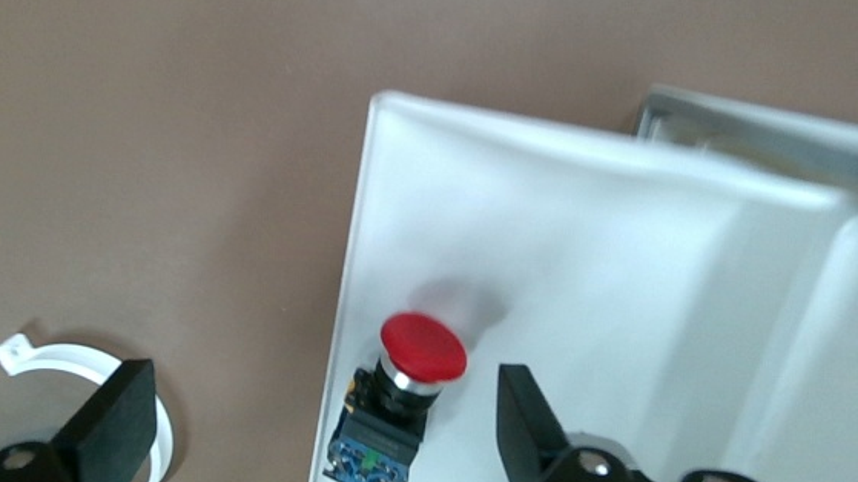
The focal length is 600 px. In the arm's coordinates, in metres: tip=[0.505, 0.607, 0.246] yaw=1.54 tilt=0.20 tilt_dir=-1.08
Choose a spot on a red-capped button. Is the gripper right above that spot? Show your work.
Red-capped button: at (425, 352)
Going straight down, the gripper lands at: (385, 245)
Error right in the image ~ 0.021 m
Error up in the image ~ -0.030 m
Image right, in the arm's axes = (cos(yaw), sin(yaw)) = (cos(1.54), sin(1.54)) = (0.031, 1.000)
Image up, in the arm's axes = (-sin(yaw), cos(yaw)) = (-1.000, 0.031)
Move = error right * image right + error up * image up = 0.021 * (0.031, 1.000) + (-0.030) * (-1.000, 0.031) = (0.031, 0.020) m
Goal = tip + move = (0.505, 0.607) + (0.031, 0.020) = (0.536, 0.627) m
Distance to move = sqrt(0.031**2 + 0.020**2) = 0.037 m
Lined up (within 0.02 m)? 0.037 >= 0.02, so no
